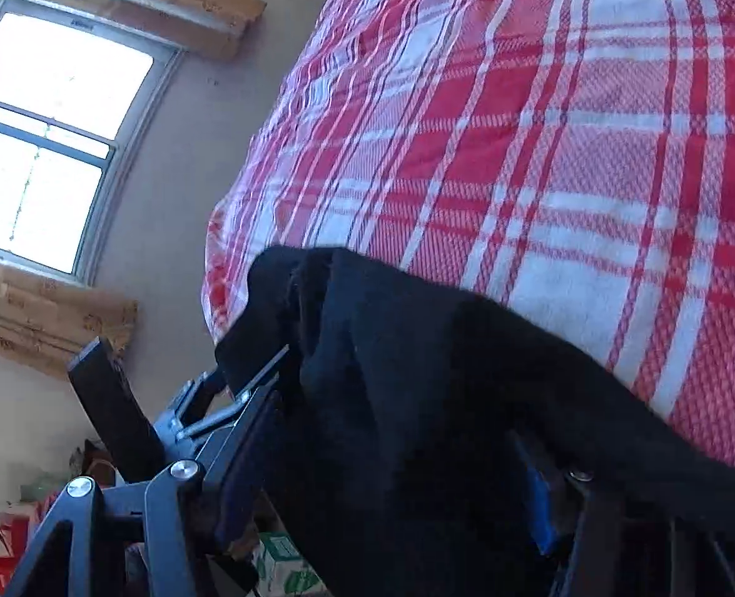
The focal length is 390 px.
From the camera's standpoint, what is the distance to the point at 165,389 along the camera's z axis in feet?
4.642

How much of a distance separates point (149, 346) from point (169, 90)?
988 mm

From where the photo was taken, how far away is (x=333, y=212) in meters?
0.241

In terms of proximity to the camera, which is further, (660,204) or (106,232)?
(106,232)

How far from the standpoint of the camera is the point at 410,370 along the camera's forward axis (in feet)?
0.398

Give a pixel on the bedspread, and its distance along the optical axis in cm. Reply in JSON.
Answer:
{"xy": [625, 112], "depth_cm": 9.6}

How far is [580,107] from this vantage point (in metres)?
0.113

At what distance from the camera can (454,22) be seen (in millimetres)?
196

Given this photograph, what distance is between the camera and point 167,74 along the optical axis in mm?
1106

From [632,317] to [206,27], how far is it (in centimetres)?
150.1

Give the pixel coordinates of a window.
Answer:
(25,137)

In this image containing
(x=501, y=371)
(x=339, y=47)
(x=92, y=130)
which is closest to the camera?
(x=501, y=371)

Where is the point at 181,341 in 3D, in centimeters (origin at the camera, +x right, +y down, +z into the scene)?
(-74.5, 17.2, 140.3)

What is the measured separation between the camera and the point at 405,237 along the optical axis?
174mm

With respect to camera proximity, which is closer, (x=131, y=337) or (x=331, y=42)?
(x=331, y=42)

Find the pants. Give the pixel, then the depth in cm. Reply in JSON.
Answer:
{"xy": [438, 424], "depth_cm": 10.7}

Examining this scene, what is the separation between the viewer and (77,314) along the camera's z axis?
1101 millimetres

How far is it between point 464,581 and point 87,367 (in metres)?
0.214

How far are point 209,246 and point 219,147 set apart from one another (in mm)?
957

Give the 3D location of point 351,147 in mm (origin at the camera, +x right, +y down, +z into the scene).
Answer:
(-11, -105, 252)
